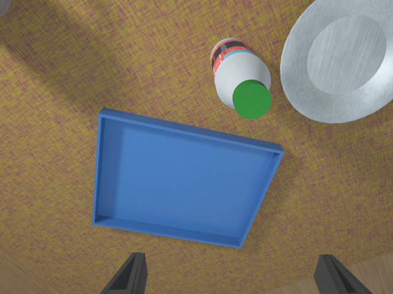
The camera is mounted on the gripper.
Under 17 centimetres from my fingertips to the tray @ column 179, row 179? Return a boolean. false
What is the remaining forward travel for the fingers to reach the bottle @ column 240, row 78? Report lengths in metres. 0.169 metres
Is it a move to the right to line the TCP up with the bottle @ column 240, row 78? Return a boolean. true
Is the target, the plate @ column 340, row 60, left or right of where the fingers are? right
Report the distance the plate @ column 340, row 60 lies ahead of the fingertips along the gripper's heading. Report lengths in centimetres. 31.4 centimetres
